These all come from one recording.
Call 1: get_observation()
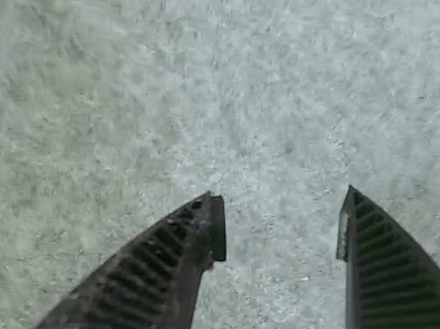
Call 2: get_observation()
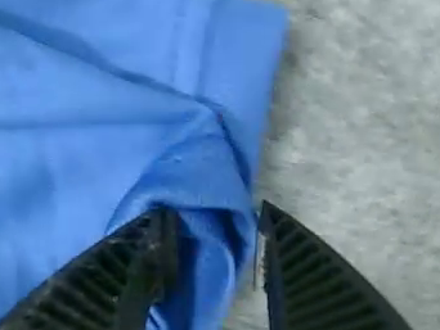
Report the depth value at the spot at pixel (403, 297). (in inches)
6.7 inches
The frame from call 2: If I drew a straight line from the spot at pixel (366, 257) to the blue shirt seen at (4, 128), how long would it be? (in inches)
4.0 inches
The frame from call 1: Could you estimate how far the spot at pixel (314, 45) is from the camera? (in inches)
8.9 inches
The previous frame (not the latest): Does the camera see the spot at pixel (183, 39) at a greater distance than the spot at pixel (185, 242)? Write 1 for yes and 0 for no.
1
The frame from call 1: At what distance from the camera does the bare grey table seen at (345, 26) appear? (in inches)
8.8 inches
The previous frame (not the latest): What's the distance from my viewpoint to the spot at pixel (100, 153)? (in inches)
9.4 inches
